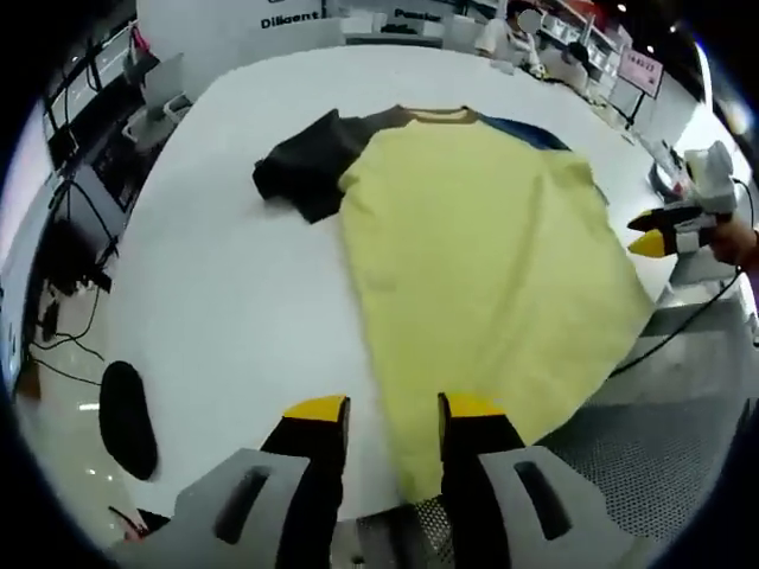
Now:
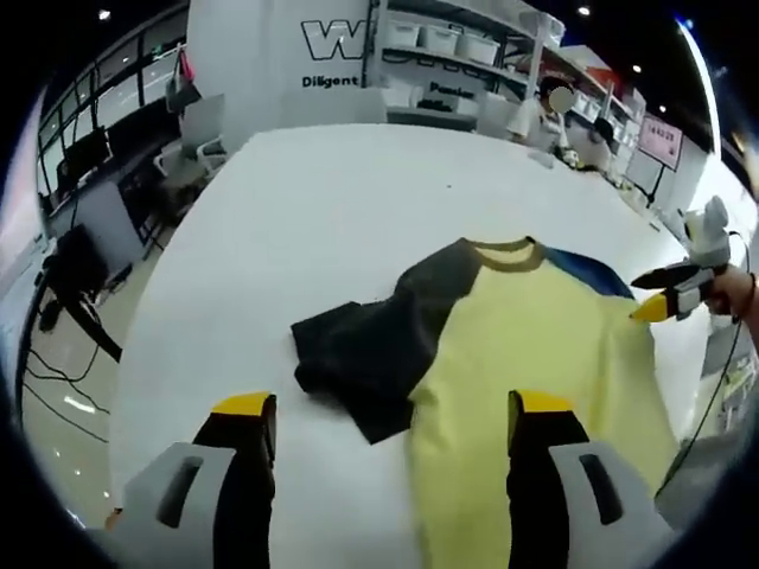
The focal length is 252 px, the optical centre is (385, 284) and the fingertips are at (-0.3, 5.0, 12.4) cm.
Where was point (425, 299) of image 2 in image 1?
[355, 128]
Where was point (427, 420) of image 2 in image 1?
[352, 192]
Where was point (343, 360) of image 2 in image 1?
[287, 155]
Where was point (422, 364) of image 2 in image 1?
[349, 158]
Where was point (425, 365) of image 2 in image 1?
[351, 160]
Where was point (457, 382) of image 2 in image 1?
[382, 175]
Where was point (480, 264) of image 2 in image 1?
[412, 118]
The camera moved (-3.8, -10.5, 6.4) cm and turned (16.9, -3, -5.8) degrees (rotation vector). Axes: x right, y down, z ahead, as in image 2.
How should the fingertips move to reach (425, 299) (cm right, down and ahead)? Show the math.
Same point in image 1: (355, 128)
Lens distortion: too large to triangulate
Estimated depth ≈ 20.5 cm
Right of the camera = (x - centre x) · depth / focal length = (425 - 385) · 20.5 / 252 = 3.3 cm
Down from the camera = (y - centre y) · depth / focal length = (299 - 284) · 20.5 / 252 = 1.2 cm
Offset = (right, down, depth) - fingertips = (3.3, 1.2, 20.5) - (-0.3, 5.0, 12.4) = (3.6, -3.8, 8.1) cm
Between the fingers? no
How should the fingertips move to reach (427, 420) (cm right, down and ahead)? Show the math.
Same point in image 1: (352, 192)
Lens distortion: too large to triangulate
Estimated depth ≈ 15.1 cm
Right of the camera ≈ 2.9 cm
Down from the camera ≈ 9.2 cm
Offset = (right, down, depth) - fingertips = (2.9, 9.2, 15.1) - (-0.3, 5.0, 12.4) = (3.2, 4.2, 2.7) cm
Between the fingers? no
